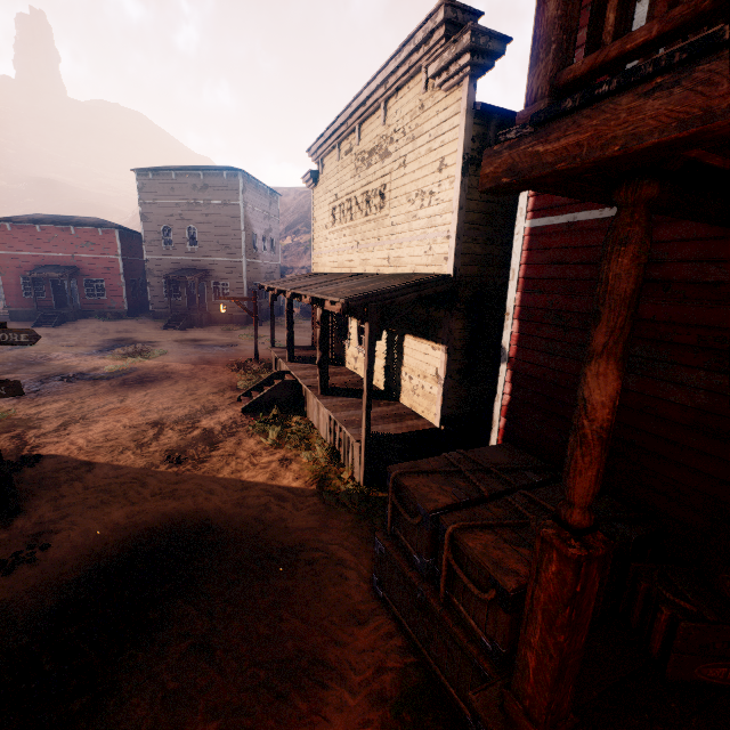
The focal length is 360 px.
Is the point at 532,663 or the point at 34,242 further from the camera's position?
the point at 34,242

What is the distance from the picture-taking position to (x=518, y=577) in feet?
9.82

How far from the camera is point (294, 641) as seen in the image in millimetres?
4254

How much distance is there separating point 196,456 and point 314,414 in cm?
314

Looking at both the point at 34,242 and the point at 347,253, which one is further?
the point at 34,242

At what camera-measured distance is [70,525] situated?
6.04 meters

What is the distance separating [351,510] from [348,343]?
6677 millimetres

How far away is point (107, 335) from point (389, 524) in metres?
24.6

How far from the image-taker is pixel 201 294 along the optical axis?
3612cm

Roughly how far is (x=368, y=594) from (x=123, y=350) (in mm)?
17603

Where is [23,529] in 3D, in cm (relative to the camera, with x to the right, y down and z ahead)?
(-554, 267, 591)

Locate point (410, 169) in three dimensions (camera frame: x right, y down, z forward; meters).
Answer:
(1.03, -4.48, 8.37)

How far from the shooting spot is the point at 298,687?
3.79 m

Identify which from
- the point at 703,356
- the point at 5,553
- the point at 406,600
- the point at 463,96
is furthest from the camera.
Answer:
the point at 463,96

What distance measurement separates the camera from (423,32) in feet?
23.1

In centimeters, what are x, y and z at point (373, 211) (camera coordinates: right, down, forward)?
(24, -429, 1021)

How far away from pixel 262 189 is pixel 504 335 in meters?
29.7

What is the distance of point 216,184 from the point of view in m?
26.4

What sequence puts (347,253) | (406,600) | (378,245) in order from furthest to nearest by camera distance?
1. (347,253)
2. (378,245)
3. (406,600)

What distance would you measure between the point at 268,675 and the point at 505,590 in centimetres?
280

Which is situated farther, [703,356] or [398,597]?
[398,597]

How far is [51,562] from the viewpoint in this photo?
5270 millimetres

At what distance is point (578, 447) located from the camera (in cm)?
213
